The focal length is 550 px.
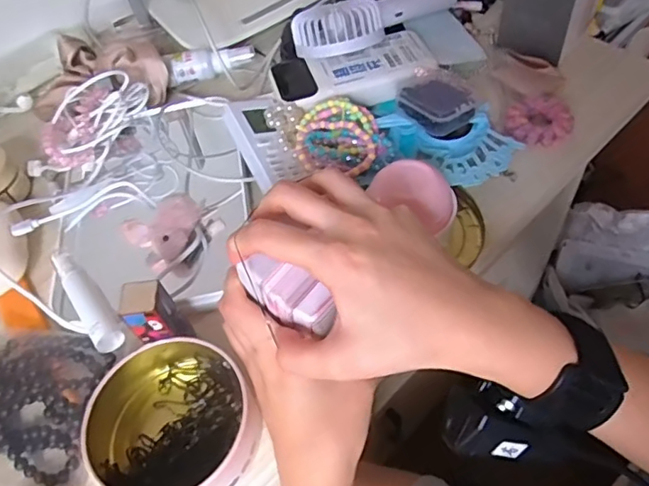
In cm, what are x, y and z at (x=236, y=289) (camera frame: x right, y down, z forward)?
(-5.1, 2.7, 31.9)

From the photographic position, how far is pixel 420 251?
11.06 inches

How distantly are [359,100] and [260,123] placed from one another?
8.8cm

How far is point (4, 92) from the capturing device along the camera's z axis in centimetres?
55.9

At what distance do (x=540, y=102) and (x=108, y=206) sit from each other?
1.254 feet

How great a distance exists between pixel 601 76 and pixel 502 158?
0.136 m

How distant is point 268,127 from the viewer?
0.453 metres

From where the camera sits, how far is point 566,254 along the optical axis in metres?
0.900

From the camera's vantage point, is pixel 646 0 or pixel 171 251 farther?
pixel 646 0

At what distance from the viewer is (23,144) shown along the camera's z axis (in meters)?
0.528

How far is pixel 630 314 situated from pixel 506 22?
57.6 cm

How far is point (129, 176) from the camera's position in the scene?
49.9 cm

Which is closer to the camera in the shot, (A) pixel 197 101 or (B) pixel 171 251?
(B) pixel 171 251

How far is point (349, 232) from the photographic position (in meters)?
0.277

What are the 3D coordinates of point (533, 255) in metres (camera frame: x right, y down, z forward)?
(0.262, 0.016, 0.691)

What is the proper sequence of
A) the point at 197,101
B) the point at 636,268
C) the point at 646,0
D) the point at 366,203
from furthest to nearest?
1. the point at 646,0
2. the point at 636,268
3. the point at 197,101
4. the point at 366,203

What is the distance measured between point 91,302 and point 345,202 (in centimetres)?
19.5

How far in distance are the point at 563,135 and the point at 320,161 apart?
200mm

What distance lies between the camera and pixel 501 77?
0.496 metres

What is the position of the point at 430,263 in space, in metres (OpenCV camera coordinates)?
(0.053, 0.010, 0.277)

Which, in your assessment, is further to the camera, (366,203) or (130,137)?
(130,137)

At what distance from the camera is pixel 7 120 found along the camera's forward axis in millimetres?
542

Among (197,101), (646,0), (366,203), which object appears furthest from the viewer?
(646,0)
